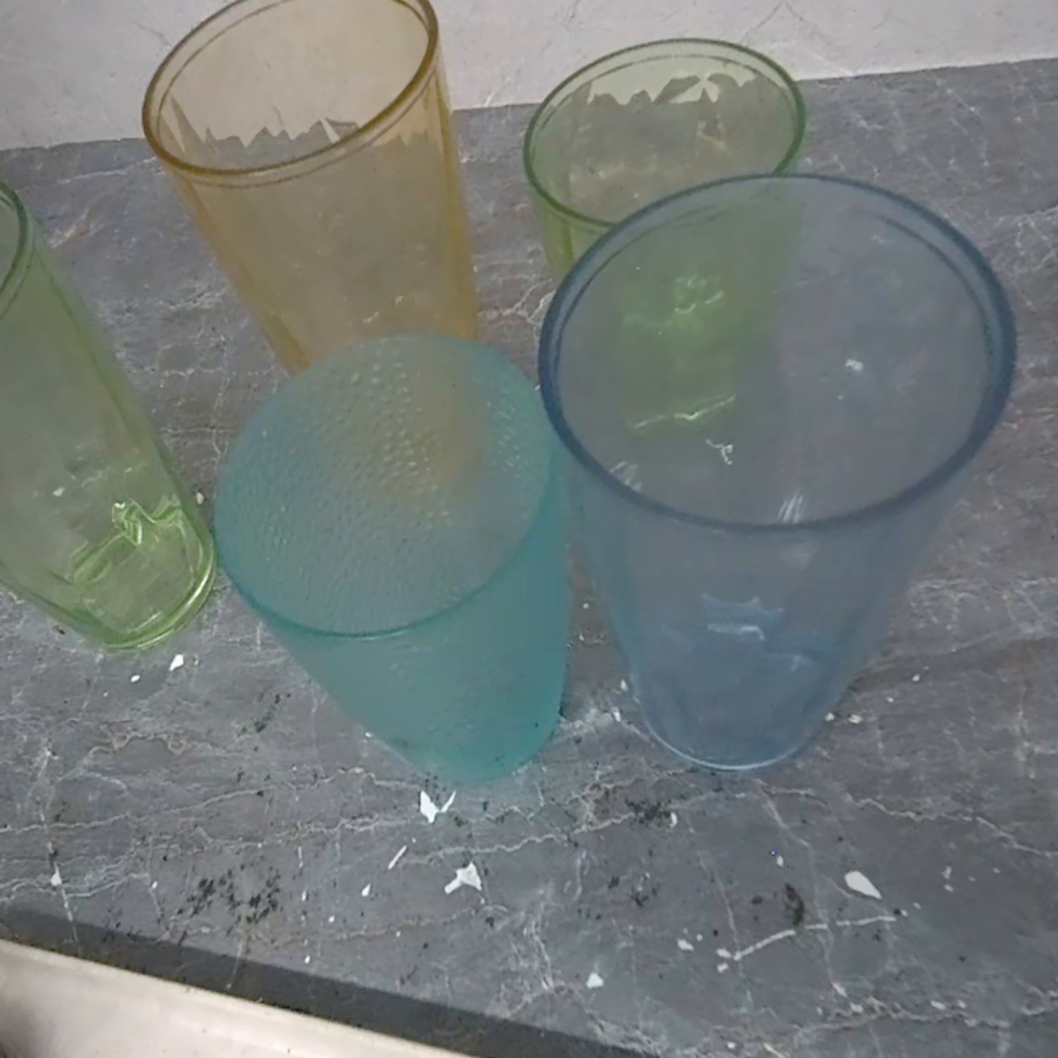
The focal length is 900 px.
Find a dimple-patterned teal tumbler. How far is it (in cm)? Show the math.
Position in the image: (407, 588)
Endpoints: (225, 571), (564, 550)
Apparent size = sqrt((564 - 225)^2 + (571 - 550)^2) = 340 px
Physical size: about 7.4 cm
Depth = focal length * physical size / apparent size = 900 * 7.4 / 340 = 19.6 cm
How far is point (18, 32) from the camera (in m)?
0.490
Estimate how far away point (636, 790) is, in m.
0.273
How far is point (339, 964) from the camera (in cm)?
26.7
